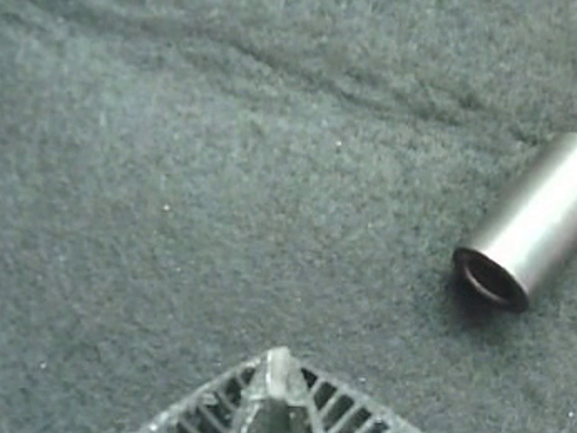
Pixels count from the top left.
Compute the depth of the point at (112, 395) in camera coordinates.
Somewhere near 0.133 metres.
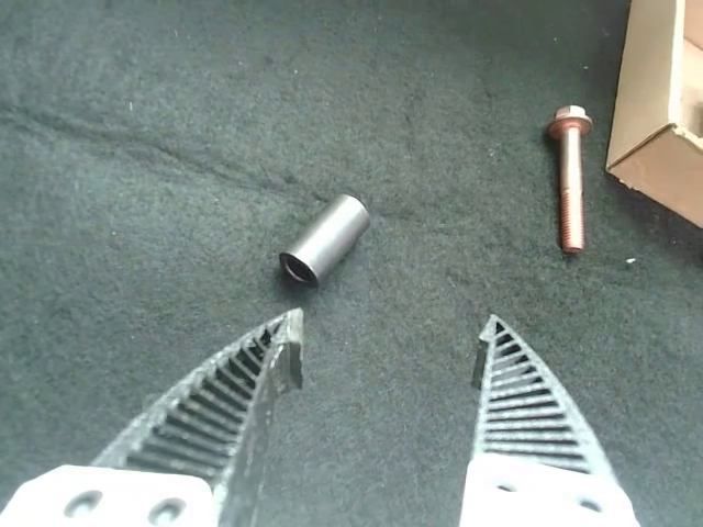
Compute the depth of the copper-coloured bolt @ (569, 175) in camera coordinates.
Somewhere near 0.235 metres.
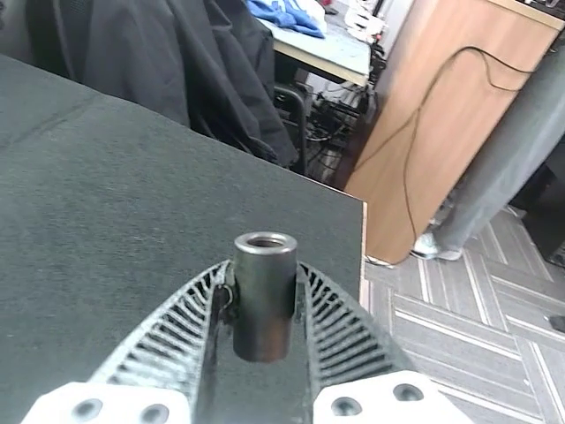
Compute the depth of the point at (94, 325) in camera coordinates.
Somewhere near 0.222 metres.
